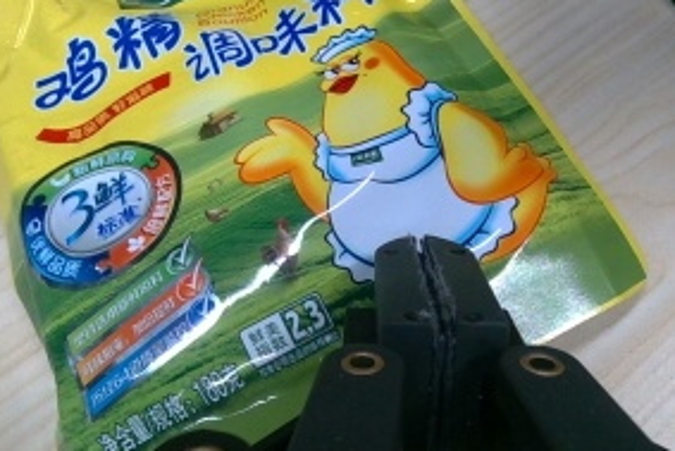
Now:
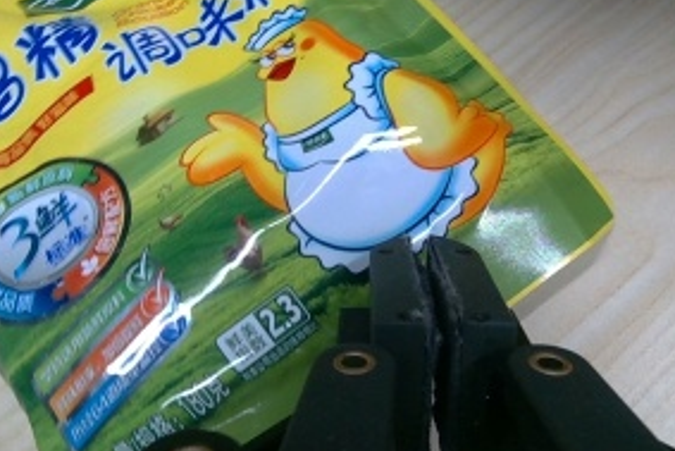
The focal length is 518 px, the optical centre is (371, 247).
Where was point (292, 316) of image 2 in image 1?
[315, 321]
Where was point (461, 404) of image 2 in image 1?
moved
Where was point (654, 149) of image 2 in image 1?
[667, 175]
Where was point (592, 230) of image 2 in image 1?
moved
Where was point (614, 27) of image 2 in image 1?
[630, 58]
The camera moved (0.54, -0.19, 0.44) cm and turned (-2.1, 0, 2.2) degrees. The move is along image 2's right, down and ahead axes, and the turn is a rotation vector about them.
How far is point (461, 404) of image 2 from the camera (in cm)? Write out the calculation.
Same point in image 1: it moved, so can't triangulate
Depth ≈ 7.5 cm
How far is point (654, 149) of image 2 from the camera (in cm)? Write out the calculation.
Same point in image 1: (667, 175)
Lens distortion: small
Without the rotation = (667, 175) rotated by (2.1, 0, -2.2) degrees = (665, 144)
Shift in x = 665 − 654 = 11 px
Pixels from centre = 665 − 371 = 294 px
Depth = (focal length × move right − pixels from centre × move ahead) / shift = (518 × 0.54 − 294 × 0.44) / 11 = (279.72 − 129.36) / 11 = 150.36 / 11 = 13.7 cm
